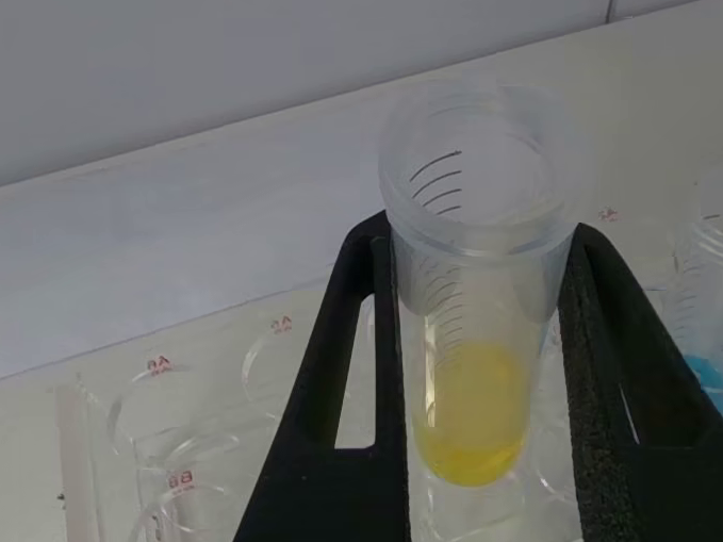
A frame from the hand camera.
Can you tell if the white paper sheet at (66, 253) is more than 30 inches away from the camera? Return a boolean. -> false
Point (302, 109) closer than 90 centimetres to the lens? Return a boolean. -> true
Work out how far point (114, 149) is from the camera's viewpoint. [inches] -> I'd say 14.4 inches.
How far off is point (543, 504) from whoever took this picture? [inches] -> 9.1 inches from the camera.
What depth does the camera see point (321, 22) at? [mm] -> About 344 millimetres from the camera.
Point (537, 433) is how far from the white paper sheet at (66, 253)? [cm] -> That's roughly 21.9 centimetres.
